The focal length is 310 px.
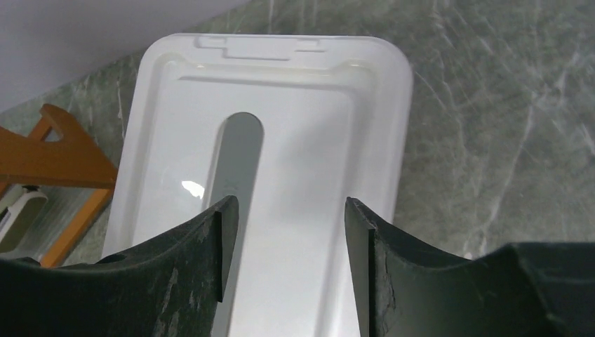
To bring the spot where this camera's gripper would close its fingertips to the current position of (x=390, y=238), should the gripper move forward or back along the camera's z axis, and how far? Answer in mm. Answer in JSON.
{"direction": "back", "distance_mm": 59}

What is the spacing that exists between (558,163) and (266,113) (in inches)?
11.45

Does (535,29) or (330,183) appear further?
(535,29)

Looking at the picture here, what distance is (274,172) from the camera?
204 mm

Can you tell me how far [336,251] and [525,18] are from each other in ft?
1.086

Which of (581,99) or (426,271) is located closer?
(426,271)

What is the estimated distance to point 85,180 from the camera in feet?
1.226

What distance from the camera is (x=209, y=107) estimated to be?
8.88 inches

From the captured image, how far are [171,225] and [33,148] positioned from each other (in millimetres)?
265

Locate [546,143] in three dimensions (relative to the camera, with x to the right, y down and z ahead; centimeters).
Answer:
(24.3, -2.3, 30.0)

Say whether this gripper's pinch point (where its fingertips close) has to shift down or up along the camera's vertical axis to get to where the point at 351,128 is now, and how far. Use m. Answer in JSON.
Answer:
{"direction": "up", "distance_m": 0.043}

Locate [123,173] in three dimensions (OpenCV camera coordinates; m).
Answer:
(-0.142, 0.005, 0.238)

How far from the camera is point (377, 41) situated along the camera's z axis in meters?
0.200

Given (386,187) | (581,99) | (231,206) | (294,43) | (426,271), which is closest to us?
(426,271)

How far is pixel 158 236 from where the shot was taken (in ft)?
0.319

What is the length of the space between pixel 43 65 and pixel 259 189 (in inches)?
18.77

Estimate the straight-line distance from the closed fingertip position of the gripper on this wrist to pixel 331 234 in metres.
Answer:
0.051

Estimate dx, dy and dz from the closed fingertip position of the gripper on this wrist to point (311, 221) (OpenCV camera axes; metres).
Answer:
(0.011, 0.016, 0.044)

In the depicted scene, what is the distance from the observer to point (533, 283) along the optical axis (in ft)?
0.109

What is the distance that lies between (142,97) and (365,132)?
0.177 metres

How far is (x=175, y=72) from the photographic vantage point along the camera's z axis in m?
0.240

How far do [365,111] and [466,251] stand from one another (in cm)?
20.9

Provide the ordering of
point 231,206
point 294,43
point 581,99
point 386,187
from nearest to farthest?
point 231,206, point 386,187, point 294,43, point 581,99

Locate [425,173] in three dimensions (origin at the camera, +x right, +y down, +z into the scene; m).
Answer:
(0.132, 0.006, 0.328)

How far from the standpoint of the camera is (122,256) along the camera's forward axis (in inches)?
3.19

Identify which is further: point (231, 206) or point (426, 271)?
point (231, 206)

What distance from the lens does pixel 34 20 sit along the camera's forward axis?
381 millimetres
